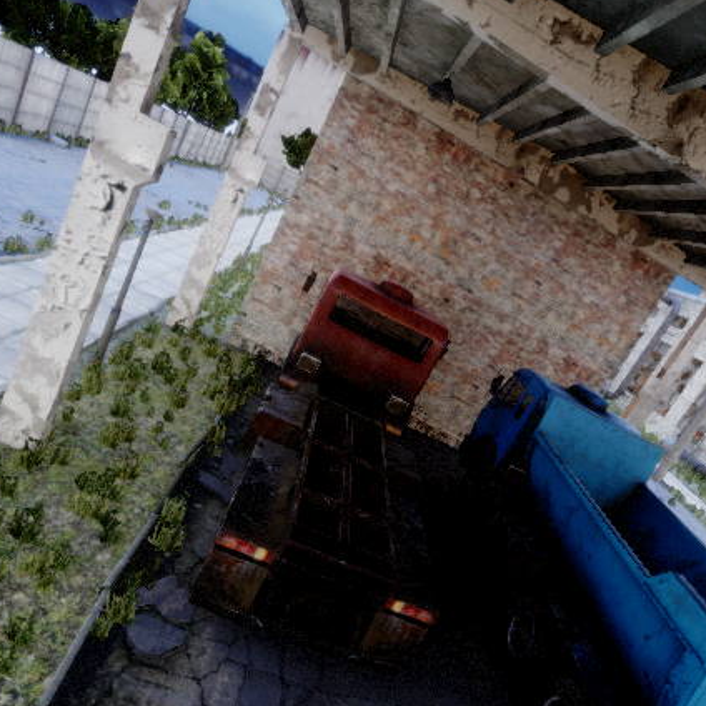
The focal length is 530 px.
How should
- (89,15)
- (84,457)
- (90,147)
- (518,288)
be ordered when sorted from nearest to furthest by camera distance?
(90,147) < (84,457) < (518,288) < (89,15)

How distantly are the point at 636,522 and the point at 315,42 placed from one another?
41.4 feet

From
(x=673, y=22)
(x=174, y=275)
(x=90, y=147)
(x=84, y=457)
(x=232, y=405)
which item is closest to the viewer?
(x=673, y=22)

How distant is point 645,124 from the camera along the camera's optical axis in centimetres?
653

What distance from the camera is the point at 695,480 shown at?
3083 centimetres

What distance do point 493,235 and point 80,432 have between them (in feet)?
35.8

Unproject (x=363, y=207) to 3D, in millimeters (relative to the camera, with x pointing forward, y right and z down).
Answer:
(14400, 361, -3835)

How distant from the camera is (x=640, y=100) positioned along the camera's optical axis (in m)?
6.46

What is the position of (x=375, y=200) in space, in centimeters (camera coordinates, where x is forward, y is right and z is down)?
(1434, 67, -400)

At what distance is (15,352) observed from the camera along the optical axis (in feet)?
33.3

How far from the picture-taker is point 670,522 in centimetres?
941

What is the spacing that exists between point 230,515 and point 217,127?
230 feet

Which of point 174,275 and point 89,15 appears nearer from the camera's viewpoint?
point 174,275

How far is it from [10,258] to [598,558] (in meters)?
14.1

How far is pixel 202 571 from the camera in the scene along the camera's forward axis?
239 inches

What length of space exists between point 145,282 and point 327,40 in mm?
8603

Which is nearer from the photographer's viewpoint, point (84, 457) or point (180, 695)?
point (180, 695)

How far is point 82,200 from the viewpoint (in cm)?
696

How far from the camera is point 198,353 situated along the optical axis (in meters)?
13.8

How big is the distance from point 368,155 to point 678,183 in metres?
7.51

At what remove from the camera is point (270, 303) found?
1517 centimetres

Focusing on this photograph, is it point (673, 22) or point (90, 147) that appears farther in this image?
point (90, 147)

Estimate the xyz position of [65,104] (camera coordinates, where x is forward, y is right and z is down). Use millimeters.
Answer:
(30975, -15239, -13289)
